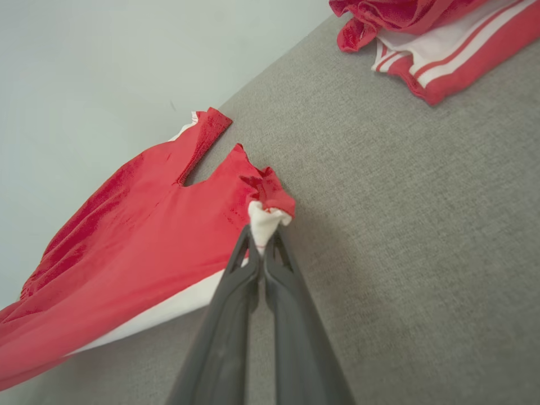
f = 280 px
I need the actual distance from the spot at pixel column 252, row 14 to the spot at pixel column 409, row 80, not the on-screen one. 38.9 cm
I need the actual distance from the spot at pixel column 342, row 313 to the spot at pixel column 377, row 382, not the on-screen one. 3.4 cm
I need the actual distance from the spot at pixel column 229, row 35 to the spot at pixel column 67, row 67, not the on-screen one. 28.7 cm
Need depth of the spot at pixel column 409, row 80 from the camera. 17.9 cm
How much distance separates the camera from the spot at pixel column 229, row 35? 48.6 cm
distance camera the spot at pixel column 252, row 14 46.9 cm
